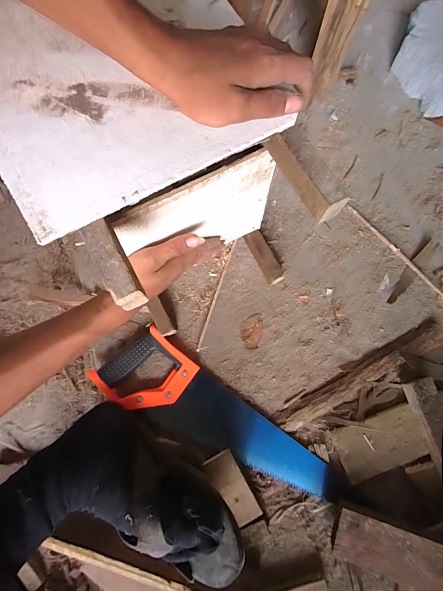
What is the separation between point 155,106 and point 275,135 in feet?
0.362

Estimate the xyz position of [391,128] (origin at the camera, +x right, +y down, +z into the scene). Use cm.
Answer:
(32.6, -31.9, 57.3)

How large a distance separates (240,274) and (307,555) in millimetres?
409

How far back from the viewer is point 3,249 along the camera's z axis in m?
0.569

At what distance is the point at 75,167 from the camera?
0.245 metres

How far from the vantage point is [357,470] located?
421 mm

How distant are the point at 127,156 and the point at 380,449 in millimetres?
486

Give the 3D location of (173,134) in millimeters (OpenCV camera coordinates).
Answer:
(-42, -141, 260)

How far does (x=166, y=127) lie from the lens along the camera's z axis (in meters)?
0.262

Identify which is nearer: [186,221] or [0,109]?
[0,109]

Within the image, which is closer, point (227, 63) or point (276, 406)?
point (227, 63)

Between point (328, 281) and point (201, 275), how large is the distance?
0.698 feet

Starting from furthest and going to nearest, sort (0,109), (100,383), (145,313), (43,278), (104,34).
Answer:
1. (43,278)
2. (145,313)
3. (100,383)
4. (0,109)
5. (104,34)

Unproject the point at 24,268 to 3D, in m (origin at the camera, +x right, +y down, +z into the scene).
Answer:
(-0.369, -0.050, 0.560)

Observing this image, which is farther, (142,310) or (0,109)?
(142,310)

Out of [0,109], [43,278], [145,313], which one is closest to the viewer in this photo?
[0,109]

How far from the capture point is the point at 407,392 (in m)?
0.444

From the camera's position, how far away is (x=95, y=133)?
25.6 centimetres

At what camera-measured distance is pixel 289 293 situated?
1.618 ft

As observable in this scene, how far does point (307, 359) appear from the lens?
46.7cm

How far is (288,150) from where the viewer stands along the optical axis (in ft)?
0.880

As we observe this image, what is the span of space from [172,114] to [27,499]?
0.412 metres

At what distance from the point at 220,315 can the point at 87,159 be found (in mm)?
302
